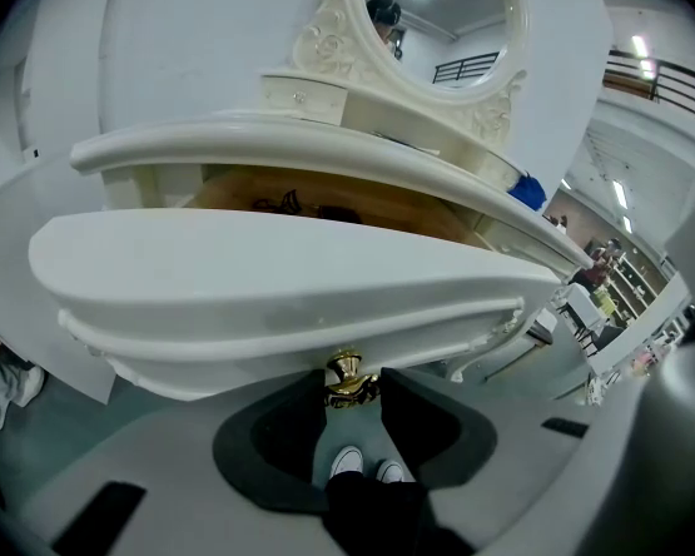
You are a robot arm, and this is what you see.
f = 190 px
Q1. Point to the gold knob. Write 'N/A' for anything that's not in the picture.
A1. (347,380)

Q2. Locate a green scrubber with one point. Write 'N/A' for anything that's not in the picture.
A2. N/A

Q3. does the camera sit more than 4 cm from the point at (274,143)
Reply YES or NO.
A3. YES.

Q4. I need to know which of the point at (483,134) and the point at (452,189) is farther from the camera.
A4. I think the point at (483,134).

